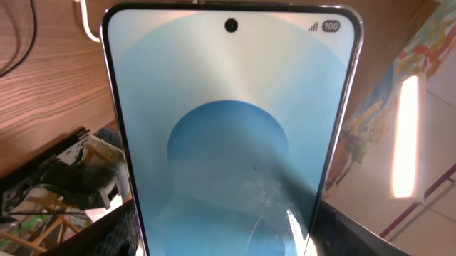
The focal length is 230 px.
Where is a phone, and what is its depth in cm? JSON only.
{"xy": [231, 73], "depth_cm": 7.0}
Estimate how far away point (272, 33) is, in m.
0.065
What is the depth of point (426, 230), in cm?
191.4
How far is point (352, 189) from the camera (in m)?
2.667
